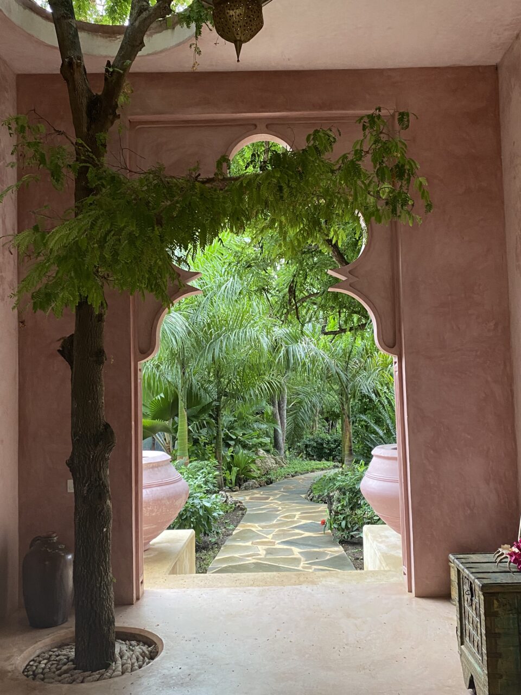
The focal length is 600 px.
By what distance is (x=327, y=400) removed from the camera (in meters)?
15.4

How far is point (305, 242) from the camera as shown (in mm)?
3412

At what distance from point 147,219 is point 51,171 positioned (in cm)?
83

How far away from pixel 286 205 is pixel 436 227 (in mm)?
1998

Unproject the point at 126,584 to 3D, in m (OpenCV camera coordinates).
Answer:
(-0.96, 1.71, 4.34)

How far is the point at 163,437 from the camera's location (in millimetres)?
10398

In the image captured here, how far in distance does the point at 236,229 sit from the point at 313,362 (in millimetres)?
8449

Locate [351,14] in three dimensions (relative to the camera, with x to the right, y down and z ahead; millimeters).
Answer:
(611, -2238, 4055)

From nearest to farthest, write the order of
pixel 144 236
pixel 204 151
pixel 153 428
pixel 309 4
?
pixel 144 236
pixel 309 4
pixel 204 151
pixel 153 428

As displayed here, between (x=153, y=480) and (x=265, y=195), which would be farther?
(x=153, y=480)

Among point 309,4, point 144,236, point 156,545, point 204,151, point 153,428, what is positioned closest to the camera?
point 144,236

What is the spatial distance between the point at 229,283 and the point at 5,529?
6008 millimetres

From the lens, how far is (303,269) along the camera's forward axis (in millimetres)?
6793

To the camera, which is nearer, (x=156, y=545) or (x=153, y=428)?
(x=156, y=545)

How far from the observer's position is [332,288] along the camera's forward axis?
15.4 ft

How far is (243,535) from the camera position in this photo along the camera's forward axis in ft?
27.6

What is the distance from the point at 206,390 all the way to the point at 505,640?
341 inches

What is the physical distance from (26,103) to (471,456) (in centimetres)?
430

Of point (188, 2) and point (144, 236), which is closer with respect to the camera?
point (144, 236)

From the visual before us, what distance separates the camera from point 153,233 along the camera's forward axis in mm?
2680

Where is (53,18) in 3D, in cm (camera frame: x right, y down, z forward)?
(-113, -180, 330)

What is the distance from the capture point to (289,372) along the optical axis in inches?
481

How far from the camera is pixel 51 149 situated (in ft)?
10.6
